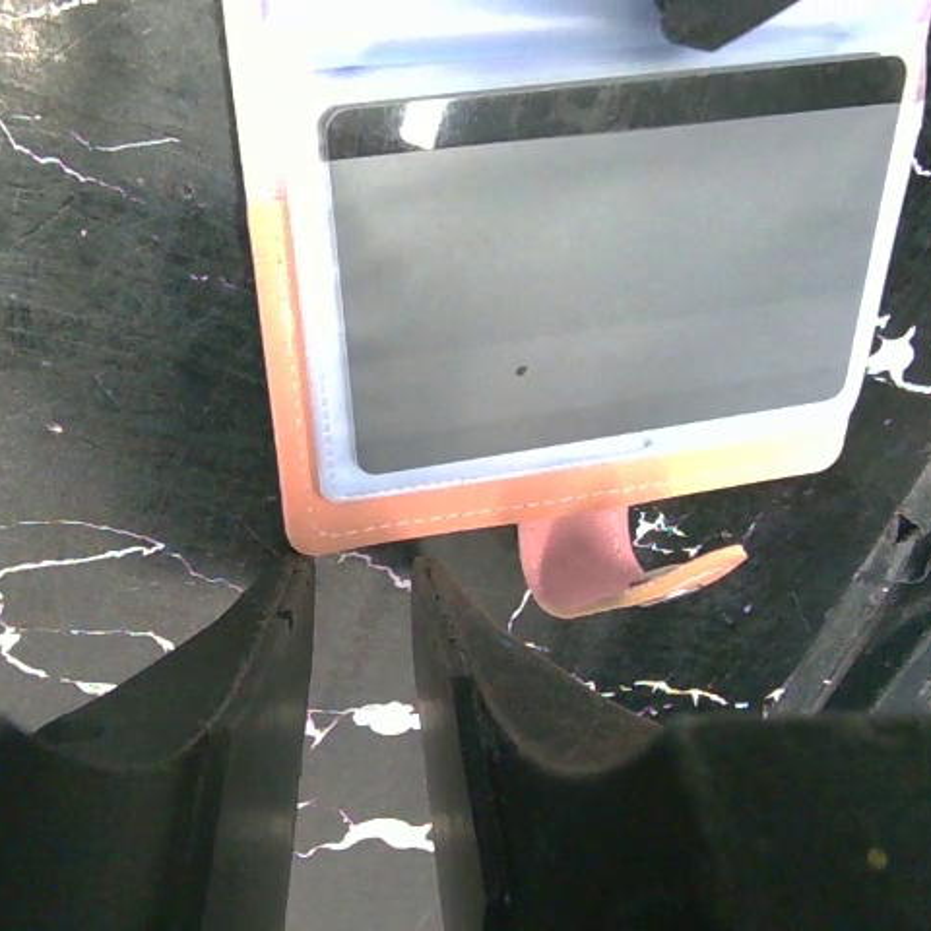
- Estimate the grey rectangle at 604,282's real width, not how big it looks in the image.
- 4.8 centimeters
